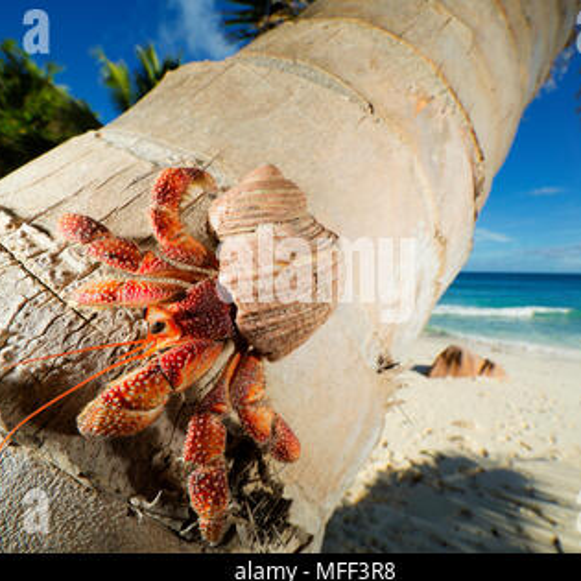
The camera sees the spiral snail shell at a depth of 0.105 meters.
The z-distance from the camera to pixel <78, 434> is 0.089 meters.
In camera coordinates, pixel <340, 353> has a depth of 0.120 meters.
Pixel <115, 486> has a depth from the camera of 0.088 meters.
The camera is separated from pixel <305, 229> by 0.104 meters.
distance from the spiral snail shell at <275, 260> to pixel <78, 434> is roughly 0.064 meters
